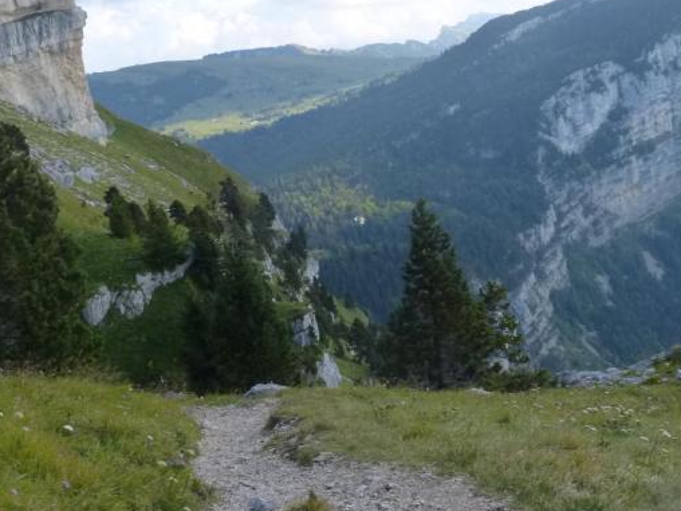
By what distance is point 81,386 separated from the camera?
1712 centimetres

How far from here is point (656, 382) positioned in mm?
29743

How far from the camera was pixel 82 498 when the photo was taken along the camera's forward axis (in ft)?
30.4

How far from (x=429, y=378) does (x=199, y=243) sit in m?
16.5

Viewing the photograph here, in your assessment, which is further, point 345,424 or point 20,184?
point 20,184

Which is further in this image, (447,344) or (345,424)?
(447,344)

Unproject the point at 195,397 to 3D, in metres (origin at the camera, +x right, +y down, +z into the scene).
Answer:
(-5.42, 5.21, 25.91)

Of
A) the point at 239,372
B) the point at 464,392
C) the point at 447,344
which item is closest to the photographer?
the point at 464,392

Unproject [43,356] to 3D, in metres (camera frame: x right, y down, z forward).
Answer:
(-10.47, 3.55, 23.99)

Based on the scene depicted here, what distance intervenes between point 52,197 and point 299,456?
80.3 ft

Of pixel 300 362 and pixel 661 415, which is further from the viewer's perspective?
pixel 300 362

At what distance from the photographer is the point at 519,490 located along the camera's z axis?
11163 millimetres

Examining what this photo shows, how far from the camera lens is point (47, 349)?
24168 millimetres

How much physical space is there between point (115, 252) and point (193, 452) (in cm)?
3151

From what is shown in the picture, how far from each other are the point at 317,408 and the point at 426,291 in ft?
71.9

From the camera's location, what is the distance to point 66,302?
1025 inches

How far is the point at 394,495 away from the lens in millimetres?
11611

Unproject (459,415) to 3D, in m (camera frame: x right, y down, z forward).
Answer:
(2.81, 3.91, 18.41)

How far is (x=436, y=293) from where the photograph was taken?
134 feet

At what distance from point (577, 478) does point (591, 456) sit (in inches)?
58.8

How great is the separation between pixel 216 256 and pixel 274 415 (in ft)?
89.1

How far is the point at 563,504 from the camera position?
33.9ft

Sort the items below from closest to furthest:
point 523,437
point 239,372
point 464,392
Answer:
point 523,437 < point 464,392 < point 239,372
